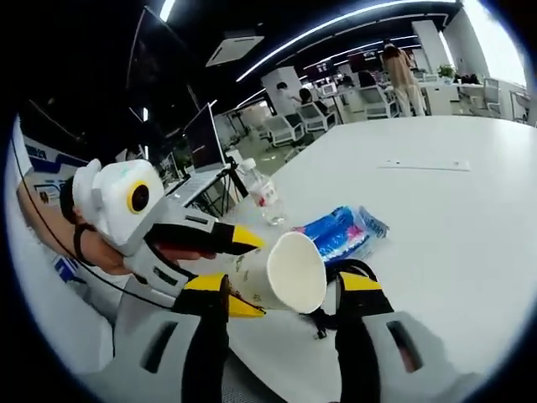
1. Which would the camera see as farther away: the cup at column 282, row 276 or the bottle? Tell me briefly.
The more distant is the bottle.
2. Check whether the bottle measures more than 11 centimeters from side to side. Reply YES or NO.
NO
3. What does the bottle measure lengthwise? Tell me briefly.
Estimated 17 centimeters.
